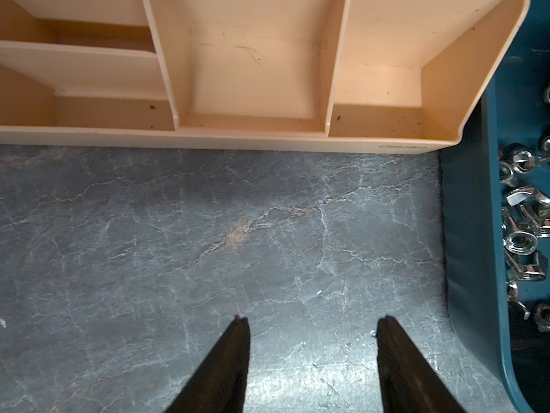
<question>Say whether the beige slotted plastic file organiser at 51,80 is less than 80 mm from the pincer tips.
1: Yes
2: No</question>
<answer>2</answer>
